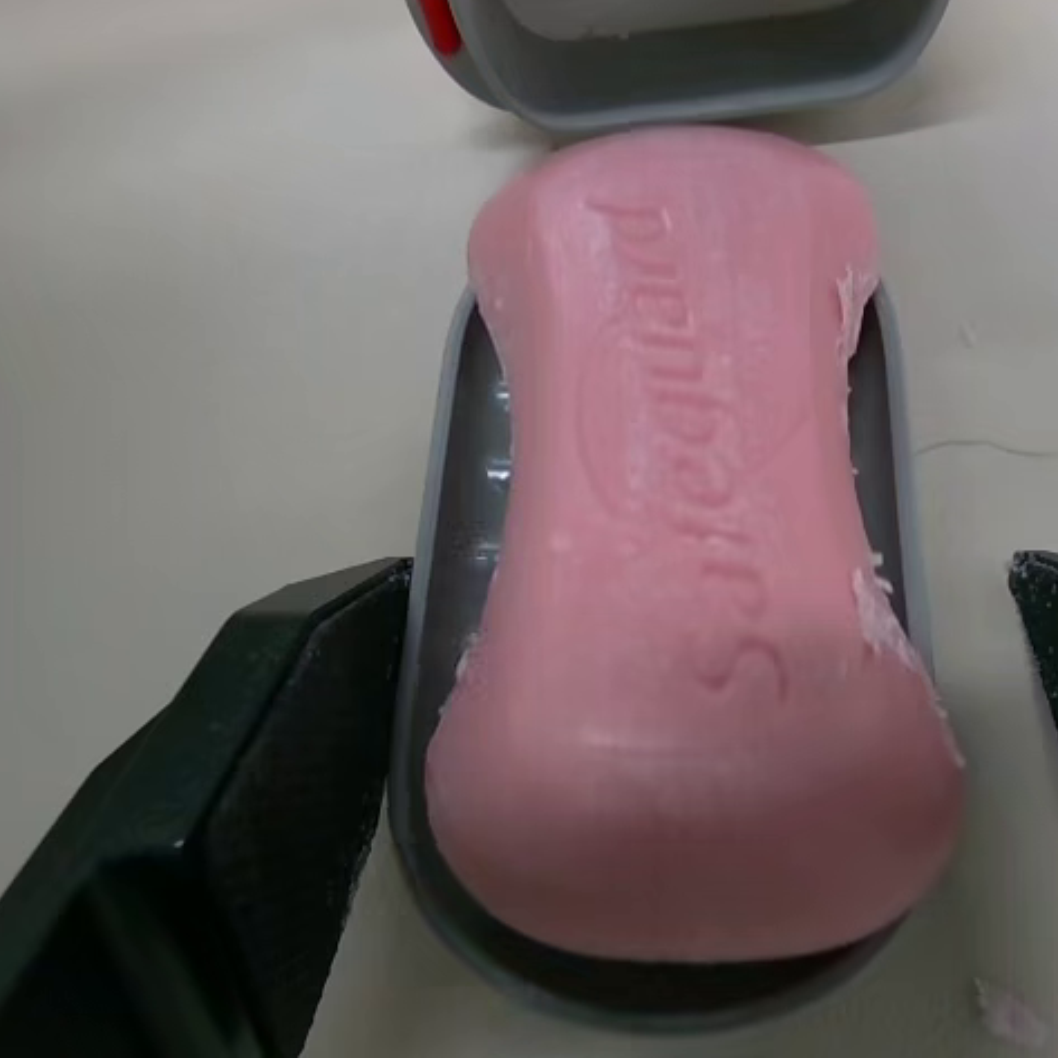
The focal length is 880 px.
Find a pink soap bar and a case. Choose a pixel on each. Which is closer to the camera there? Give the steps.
Pink soap bar: pixel (687, 567), depth ≈ 7.2 cm
Case: pixel (891, 432), depth ≈ 10.2 cm
Depths: 7.2 < 10.2
Answer: pink soap bar
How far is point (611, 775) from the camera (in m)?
0.066
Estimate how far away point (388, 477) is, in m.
0.108
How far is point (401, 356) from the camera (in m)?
0.114
